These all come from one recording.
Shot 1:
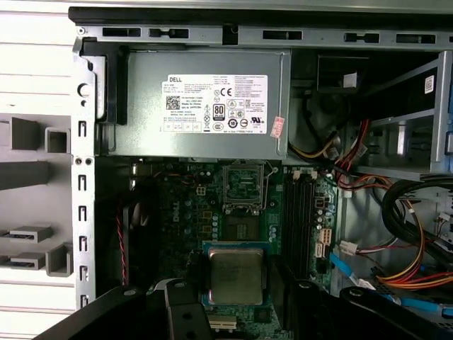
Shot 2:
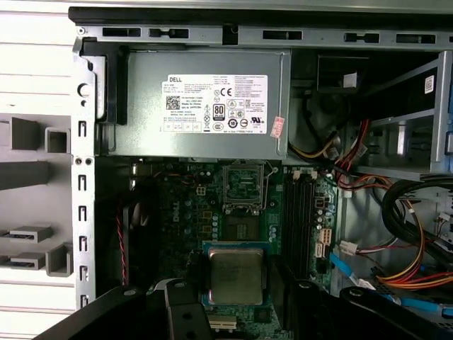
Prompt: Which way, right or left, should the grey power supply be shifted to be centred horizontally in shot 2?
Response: right

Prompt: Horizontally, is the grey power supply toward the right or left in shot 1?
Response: left

